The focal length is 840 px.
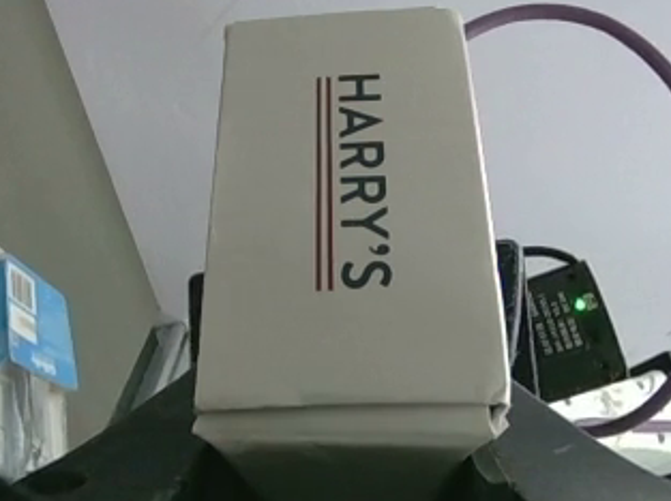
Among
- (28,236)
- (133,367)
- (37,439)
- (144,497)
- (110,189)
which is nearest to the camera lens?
(144,497)

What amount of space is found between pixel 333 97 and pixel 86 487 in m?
0.057

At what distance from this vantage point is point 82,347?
2.094 feet

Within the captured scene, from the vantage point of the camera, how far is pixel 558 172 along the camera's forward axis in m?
0.818

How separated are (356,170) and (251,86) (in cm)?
2.0

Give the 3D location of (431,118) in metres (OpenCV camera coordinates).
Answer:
(0.012, -0.017, 0.104)

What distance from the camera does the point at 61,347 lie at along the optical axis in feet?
1.820

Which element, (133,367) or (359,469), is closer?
(359,469)

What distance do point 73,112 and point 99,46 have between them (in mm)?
79

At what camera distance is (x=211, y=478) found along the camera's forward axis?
0.245 ft

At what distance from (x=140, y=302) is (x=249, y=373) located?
0.732 m

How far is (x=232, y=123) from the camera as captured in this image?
0.106 meters

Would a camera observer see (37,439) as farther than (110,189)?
No

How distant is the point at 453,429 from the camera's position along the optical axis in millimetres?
85

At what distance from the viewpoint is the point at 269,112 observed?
0.350 ft

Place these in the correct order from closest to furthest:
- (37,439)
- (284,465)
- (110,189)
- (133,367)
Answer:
(284,465), (37,439), (133,367), (110,189)

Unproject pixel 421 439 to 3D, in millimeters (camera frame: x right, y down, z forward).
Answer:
(9, 19, 84)

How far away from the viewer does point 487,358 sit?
0.283 ft

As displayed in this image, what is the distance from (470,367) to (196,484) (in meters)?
0.030

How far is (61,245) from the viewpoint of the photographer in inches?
25.38

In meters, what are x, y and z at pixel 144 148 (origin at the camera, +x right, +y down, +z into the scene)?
(-0.187, -0.100, 0.818)

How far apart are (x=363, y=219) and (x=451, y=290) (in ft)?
0.044

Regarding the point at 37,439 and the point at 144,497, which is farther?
the point at 37,439
